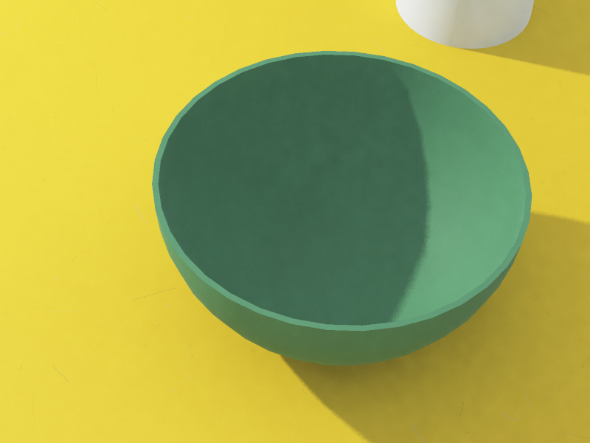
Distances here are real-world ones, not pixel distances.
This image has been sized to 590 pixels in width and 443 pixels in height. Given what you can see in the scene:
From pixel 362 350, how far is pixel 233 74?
0.17m

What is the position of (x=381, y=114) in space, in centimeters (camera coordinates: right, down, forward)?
(4.7, -5.8, 70.8)

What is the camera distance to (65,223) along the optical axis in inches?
28.00

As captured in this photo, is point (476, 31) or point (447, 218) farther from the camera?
point (476, 31)

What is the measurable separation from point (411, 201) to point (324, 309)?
0.08m

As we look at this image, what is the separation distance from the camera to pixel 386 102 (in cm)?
70.3

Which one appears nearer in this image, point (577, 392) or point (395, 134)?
point (577, 392)

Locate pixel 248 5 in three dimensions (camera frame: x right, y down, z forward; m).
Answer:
(-0.030, -0.139, 0.837)

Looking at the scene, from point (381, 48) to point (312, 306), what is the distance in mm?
211

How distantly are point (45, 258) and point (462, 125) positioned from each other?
0.23 meters

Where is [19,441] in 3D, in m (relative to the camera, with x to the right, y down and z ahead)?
(-0.131, 0.105, 0.621)

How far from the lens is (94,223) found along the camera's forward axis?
2.335ft

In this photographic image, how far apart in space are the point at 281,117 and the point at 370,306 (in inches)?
4.51

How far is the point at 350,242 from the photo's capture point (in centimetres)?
70.4

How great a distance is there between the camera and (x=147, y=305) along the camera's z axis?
676 mm

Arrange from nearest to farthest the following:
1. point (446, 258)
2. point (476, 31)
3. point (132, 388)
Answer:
point (132, 388) → point (446, 258) → point (476, 31)

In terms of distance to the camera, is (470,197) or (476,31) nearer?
(470,197)

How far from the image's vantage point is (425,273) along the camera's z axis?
68.7 centimetres

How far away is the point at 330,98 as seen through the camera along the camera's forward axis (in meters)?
0.71

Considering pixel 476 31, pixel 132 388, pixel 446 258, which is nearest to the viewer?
pixel 132 388

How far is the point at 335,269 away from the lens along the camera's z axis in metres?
0.69

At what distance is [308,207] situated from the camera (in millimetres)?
715

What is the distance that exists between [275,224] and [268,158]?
0.118 feet
